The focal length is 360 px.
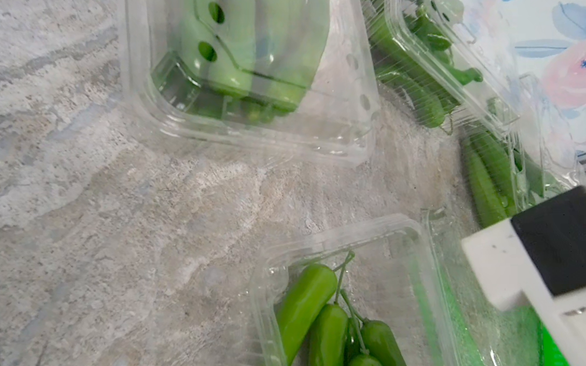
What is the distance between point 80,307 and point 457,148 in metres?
0.387

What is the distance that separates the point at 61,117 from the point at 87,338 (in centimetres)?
9.3

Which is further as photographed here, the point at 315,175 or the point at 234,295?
the point at 315,175

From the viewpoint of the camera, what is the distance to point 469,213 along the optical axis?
0.388m

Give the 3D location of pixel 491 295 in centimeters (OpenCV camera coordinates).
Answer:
(7.6, 4.1, 14.3)

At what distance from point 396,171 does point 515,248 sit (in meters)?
0.184

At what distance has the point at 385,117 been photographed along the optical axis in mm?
335

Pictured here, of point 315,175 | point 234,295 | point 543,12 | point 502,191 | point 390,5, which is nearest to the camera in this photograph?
point 234,295

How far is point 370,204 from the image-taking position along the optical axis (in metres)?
0.286

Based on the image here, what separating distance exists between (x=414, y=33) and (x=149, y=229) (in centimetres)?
22.5

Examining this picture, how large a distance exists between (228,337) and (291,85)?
0.128 meters

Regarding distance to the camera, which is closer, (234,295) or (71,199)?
(71,199)

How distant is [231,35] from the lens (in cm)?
18.8

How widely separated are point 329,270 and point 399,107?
0.198m

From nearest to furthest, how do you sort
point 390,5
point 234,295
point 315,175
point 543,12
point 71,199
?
point 71,199 < point 234,295 < point 315,175 < point 390,5 < point 543,12

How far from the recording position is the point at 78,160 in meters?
0.160

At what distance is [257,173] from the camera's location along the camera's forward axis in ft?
0.733

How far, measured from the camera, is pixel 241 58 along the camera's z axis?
18.7 centimetres

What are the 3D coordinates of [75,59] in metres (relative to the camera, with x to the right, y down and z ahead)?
(-0.106, -0.056, 0.173)

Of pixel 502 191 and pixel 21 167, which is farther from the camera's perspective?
pixel 502 191

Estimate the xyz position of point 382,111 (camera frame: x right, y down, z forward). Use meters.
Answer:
(0.078, -0.058, 0.335)

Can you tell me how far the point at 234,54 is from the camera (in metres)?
0.186

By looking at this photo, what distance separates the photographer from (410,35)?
274 millimetres
